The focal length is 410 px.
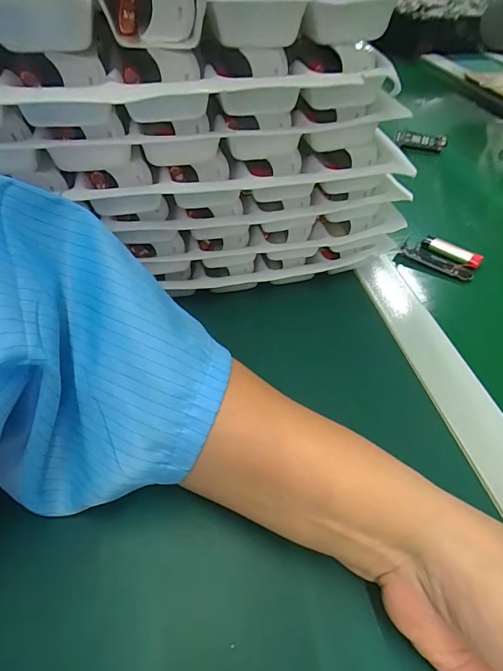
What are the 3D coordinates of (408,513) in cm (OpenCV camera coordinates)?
(6.1, 6.9, 15.8)

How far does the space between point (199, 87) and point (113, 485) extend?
193 mm

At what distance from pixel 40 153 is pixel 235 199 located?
113 millimetres

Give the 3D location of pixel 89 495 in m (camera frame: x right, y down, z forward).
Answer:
(-0.077, 0.077, 0.196)

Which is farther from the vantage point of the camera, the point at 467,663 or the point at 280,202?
the point at 280,202

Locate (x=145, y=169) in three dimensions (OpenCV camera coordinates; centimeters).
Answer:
(-6.4, -10.0, 24.6)

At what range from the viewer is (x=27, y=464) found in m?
0.213

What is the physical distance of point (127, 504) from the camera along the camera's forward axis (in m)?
0.212

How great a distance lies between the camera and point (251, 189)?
24.3 cm

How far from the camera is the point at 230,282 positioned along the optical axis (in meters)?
0.310

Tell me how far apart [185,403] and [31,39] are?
0.599 feet

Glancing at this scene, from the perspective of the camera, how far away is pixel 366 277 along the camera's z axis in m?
0.357

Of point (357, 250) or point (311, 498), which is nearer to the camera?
point (311, 498)

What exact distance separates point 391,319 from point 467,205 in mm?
599

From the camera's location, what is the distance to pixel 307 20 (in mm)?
200

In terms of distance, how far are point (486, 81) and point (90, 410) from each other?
0.884 m

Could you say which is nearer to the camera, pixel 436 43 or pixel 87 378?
pixel 87 378

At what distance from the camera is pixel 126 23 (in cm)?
21.0

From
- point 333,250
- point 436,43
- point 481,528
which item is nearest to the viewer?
point 481,528

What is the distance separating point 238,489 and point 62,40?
222 millimetres

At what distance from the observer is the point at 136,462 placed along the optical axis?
0.610 ft

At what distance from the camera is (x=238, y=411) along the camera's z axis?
18.6 centimetres

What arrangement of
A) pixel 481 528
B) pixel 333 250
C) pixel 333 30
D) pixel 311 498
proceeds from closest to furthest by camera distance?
pixel 481 528 → pixel 311 498 → pixel 333 30 → pixel 333 250
